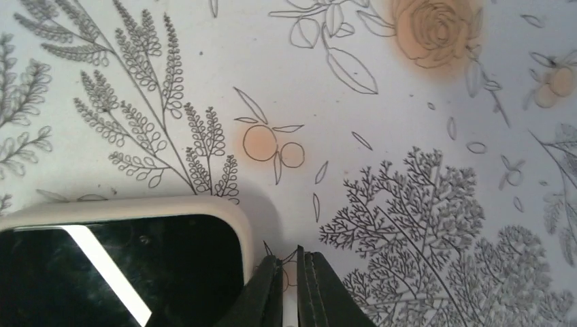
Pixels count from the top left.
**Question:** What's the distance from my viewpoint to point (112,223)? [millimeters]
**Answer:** Maybe 83 mm.

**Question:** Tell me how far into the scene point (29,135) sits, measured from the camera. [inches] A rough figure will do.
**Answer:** That's 3 in.

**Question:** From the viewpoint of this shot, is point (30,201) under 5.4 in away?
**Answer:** yep

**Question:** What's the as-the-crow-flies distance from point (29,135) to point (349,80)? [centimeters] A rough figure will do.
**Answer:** Approximately 10 cm.

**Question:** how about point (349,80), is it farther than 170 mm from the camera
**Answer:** nope

